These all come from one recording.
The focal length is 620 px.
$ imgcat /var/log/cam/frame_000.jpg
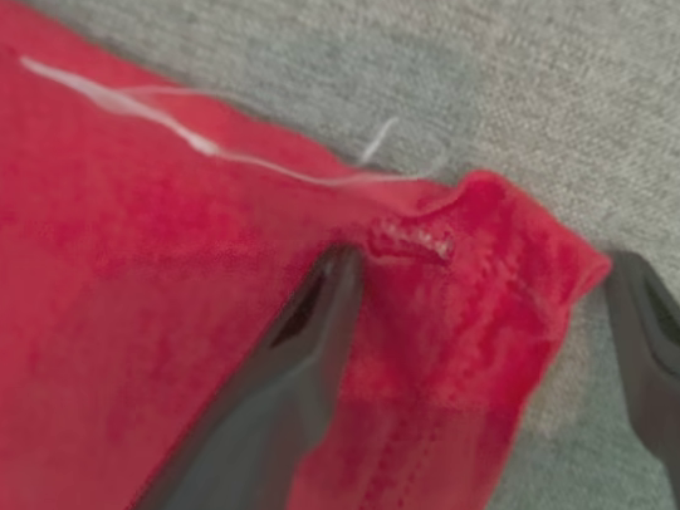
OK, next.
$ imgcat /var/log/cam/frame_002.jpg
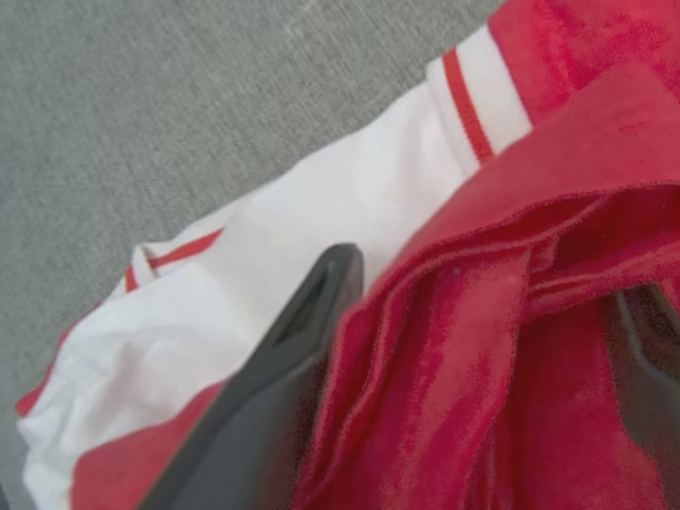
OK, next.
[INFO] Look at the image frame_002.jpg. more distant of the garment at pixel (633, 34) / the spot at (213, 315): The spot at (213, 315).
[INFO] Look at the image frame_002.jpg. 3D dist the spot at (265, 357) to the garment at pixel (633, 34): 7.8 centimetres.
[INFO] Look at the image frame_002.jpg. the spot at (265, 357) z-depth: 8.5 centimetres.
